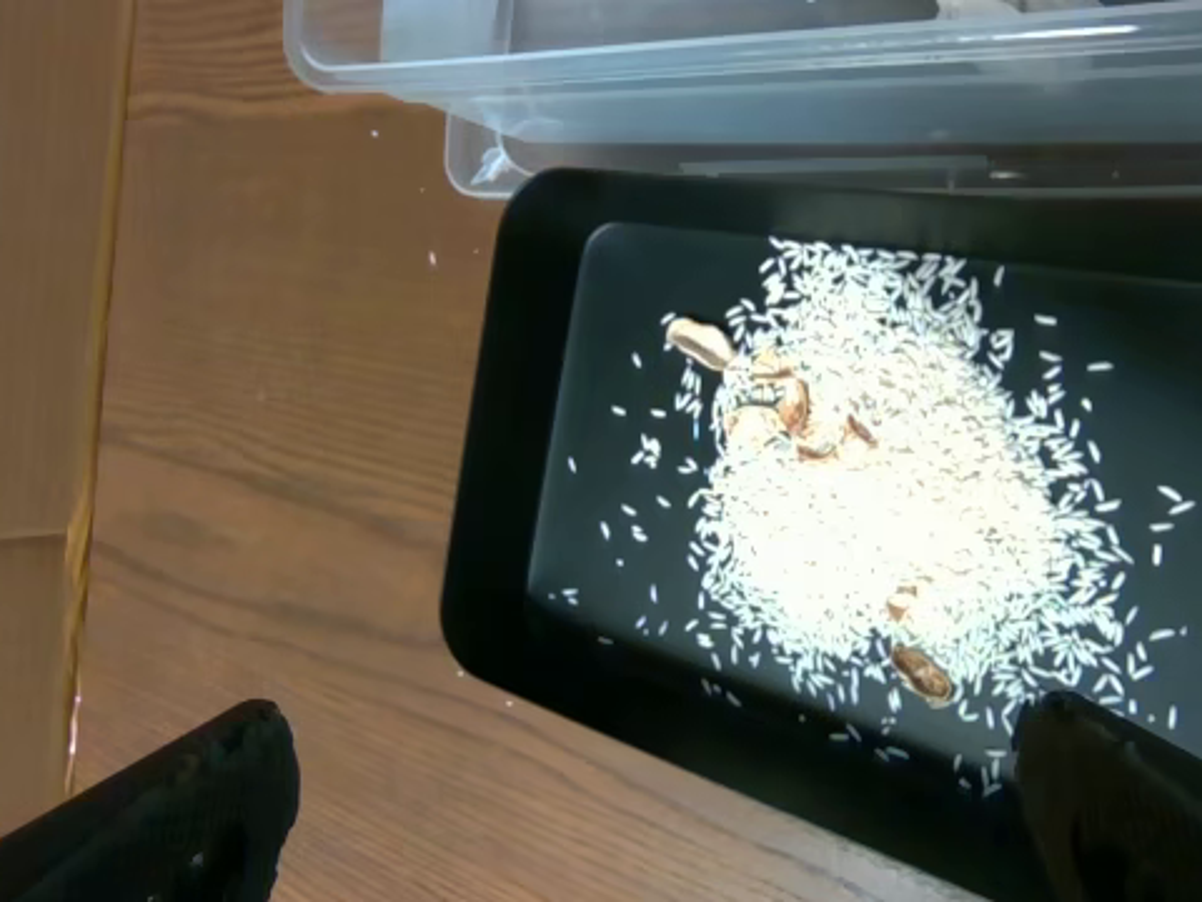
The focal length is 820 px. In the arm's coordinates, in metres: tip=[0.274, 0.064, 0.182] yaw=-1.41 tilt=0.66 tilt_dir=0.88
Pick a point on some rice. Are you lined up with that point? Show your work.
Rice: pixel (867, 502)
Going straight down, the gripper lands at: (910, 568)
Error right in the picture ≈ -0.014 m
Error up in the picture ≈ 0.021 m
Picture right, in the arm's axes = (cos(yaw), sin(yaw)) = (cos(-1.41), sin(-1.41)) = (0.160, -0.987)
Picture up, in the arm's axes = (-sin(yaw), cos(yaw)) = (0.987, 0.160)
Move = error right · picture right + error up · picture up = -0.014 · (0.160, -0.987) + 0.021 · (0.987, 0.160) = (0.018, 0.017) m
Target = tip + move = (0.274, 0.064) + (0.018, 0.017) = (0.292, 0.081) m
Length of the move = √(0.018² + 0.017²) = 0.025 m
Lined up (within 0.02 m)? 0.025 ≥ 0.02, so no
